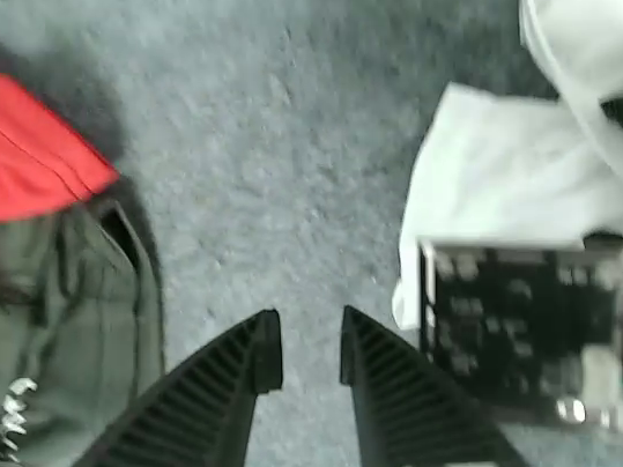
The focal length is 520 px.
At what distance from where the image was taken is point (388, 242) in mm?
237

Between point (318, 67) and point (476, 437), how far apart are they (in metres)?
0.177

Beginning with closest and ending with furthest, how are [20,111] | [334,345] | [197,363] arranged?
[197,363] → [20,111] → [334,345]

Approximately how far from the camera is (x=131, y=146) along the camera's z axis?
23.8 centimetres

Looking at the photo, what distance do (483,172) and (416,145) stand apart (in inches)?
1.21

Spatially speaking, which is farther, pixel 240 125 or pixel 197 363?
pixel 240 125

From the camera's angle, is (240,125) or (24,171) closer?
(24,171)

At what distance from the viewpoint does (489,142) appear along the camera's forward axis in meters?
0.219

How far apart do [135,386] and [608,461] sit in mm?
230

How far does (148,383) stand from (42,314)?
58 mm

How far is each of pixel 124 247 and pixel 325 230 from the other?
0.302 feet

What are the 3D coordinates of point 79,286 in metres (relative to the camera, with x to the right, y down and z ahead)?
(-0.108, 0.025, 0.244)

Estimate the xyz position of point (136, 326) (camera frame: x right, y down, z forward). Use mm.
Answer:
(-83, 44, 247)

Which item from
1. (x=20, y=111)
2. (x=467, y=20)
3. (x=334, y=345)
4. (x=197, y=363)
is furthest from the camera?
(x=334, y=345)

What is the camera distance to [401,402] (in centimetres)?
9.8

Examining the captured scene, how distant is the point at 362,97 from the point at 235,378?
15.5 cm

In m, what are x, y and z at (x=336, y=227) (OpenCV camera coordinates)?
(0.012, -0.003, 0.238)

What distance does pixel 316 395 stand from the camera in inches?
9.95

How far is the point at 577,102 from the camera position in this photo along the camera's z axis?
0.656 feet

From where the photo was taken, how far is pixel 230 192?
238 mm

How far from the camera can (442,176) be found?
0.223 metres

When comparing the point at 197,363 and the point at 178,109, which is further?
the point at 178,109

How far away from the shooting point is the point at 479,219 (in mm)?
219
